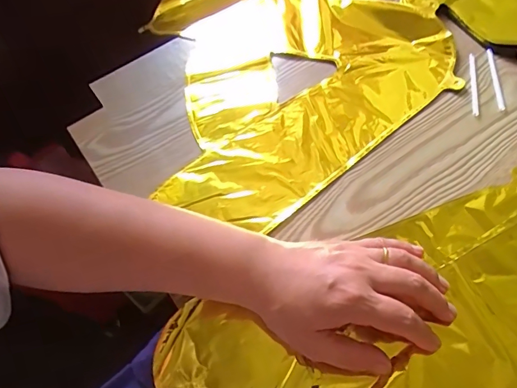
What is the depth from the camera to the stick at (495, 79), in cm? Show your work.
Edge pixels: (488, 48), (503, 112)
True size across the view ≈ 6.7 cm
Apparent size = √((503 - 488)² + (112 - 48)²) = 66 px
Focal length ≈ 420 px
Depth = focal length × true size / apparent size = 420 × 6.7 / 66 = 42.6 cm
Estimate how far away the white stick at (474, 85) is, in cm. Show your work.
Edge pixels: (471, 53), (476, 118)
True size across the view ≈ 6.6 cm
Apparent size = √((476 - 471)² + (118 - 53)²) = 65 px
Depth = focal length × true size / apparent size = 420 × 6.6 / 65 = 42.6 cm
